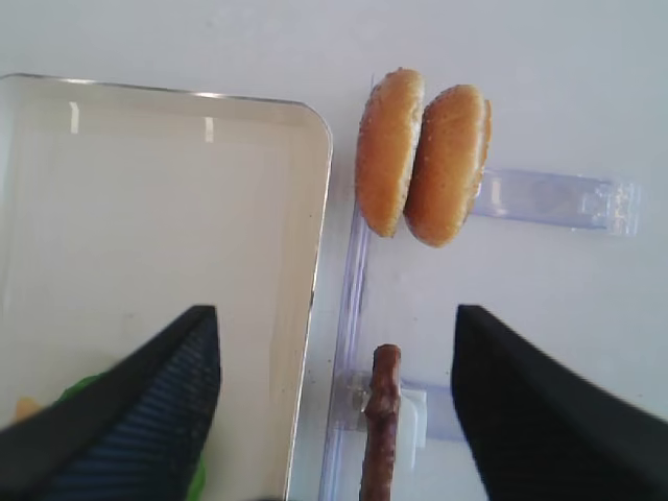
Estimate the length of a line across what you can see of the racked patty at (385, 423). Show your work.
Real size ≈ 1.5 cm
Endpoints: (368, 422), (398, 424)
Apparent size = √((398 − 368)² + (424 − 422)²) = 30 px
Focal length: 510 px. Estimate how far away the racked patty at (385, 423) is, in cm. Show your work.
Depth = focal length × real size ÷ apparent size = 510 × 1.5 ÷ 30 = 25.5 cm
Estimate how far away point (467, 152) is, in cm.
25.3
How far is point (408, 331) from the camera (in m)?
0.34
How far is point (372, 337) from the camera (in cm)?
34.7
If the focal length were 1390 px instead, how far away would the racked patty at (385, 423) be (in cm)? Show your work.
Depth = focal length × real size ÷ apparent size = 1390 × 1.5 ÷ 30 = 69.5 cm
